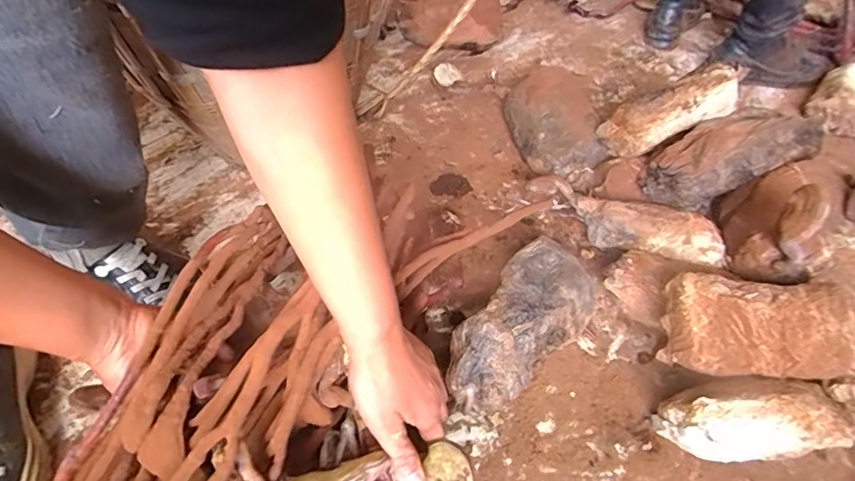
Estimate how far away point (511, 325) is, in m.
0.46
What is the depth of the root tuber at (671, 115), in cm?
63.1
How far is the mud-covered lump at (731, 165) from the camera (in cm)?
59.5
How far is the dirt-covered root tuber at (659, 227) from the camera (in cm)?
59.5
